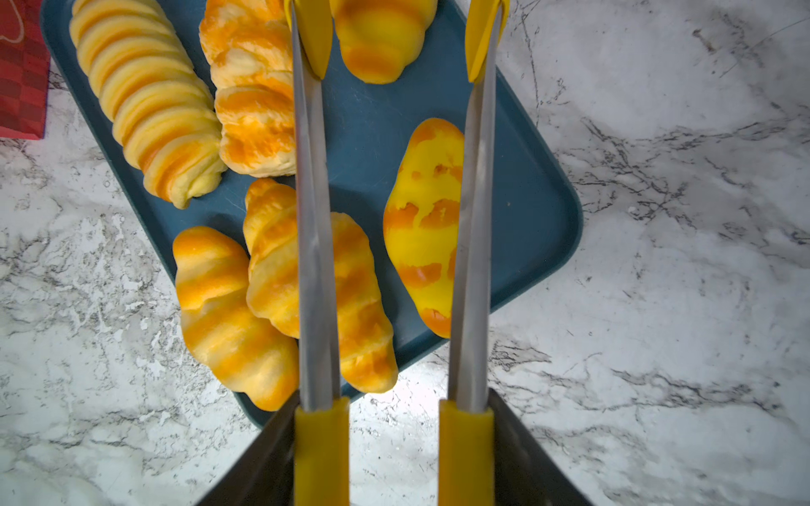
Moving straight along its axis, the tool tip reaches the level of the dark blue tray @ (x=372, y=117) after 6.4 inches.
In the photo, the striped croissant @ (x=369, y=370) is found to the left of the gripper.
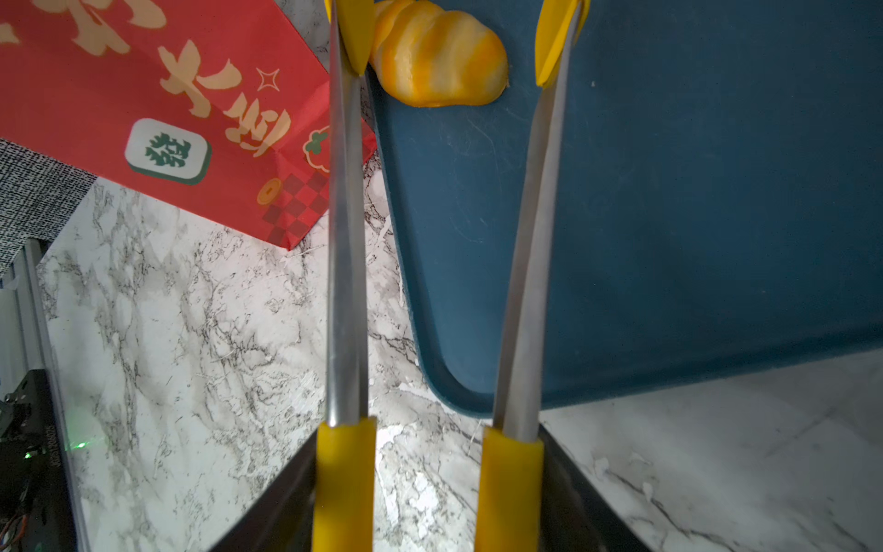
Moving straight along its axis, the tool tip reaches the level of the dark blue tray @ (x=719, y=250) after 2.6 inches.
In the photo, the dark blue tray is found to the right of the gripper.
